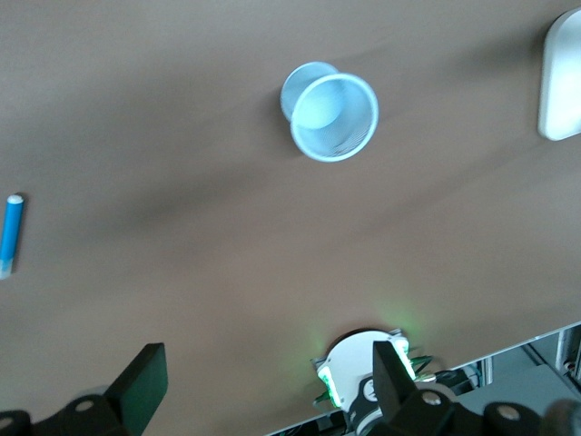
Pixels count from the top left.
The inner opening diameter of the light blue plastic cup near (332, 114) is 81 mm.
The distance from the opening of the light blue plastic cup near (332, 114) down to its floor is 90 mm.
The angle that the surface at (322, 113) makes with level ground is 4 degrees.
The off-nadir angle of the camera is 32 degrees.
